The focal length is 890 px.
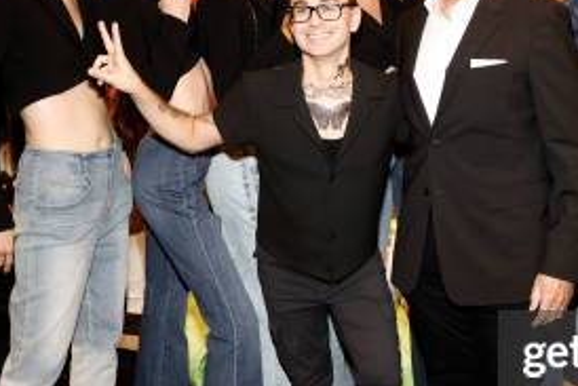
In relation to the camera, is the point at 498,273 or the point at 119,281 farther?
the point at 119,281

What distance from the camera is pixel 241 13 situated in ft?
7.97

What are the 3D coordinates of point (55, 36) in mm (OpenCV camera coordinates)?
(-559, -377, 2239)

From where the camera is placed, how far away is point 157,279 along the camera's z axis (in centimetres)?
265

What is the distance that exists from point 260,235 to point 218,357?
0.40m

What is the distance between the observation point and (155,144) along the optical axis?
2.43 meters

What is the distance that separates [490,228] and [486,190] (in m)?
0.09

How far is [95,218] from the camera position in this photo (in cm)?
235

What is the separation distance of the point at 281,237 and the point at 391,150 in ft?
1.16

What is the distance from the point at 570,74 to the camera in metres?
1.90

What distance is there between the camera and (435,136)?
6.56 feet

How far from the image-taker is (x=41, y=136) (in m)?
2.26

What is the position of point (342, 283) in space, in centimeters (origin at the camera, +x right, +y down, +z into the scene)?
(14, 23, 226)

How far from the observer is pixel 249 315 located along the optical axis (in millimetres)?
2456

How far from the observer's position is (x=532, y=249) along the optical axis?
77.6 inches

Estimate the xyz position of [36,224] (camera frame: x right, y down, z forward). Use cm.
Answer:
(-61, 8, 226)

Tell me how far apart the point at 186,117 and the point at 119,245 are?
502 mm

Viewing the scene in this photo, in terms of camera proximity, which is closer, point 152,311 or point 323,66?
point 323,66

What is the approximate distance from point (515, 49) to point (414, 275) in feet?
1.92

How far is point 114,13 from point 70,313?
0.76 metres
